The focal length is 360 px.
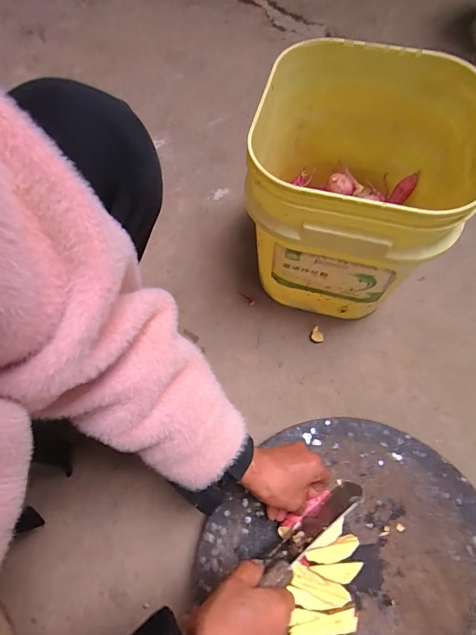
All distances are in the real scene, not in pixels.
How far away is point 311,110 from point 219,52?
0.533m

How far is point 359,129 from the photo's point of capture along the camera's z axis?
0.519 meters

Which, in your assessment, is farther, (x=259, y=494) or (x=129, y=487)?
(x=129, y=487)

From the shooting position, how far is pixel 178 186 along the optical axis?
69.1 centimetres

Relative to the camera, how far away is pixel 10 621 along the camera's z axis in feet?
1.451

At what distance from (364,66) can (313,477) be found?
1.623 feet

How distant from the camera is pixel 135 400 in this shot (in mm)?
282

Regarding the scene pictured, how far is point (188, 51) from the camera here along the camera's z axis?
85.9 centimetres

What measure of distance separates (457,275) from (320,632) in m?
0.549

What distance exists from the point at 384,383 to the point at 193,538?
341 millimetres

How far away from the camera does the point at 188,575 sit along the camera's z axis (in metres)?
0.450

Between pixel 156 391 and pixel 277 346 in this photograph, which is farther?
pixel 277 346

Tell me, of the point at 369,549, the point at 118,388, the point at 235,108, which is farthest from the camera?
the point at 235,108

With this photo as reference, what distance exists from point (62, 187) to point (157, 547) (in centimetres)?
45.3

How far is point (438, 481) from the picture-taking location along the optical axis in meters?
0.437

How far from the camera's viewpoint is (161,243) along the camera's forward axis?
650mm

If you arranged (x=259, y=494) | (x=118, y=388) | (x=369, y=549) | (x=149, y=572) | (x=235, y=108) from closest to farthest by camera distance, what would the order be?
(x=118, y=388) → (x=259, y=494) → (x=369, y=549) → (x=149, y=572) → (x=235, y=108)

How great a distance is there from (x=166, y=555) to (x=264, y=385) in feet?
0.827

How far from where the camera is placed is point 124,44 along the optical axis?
3.021 ft

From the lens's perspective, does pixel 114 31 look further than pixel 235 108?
Yes

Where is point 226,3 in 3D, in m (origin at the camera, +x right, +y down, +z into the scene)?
(-0.029, -0.836, 0.951)

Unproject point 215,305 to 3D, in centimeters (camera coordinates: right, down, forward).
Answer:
(-3.6, -2.0, 59.0)

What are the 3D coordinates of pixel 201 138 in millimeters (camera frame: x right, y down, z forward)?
(-75, -370, 739)
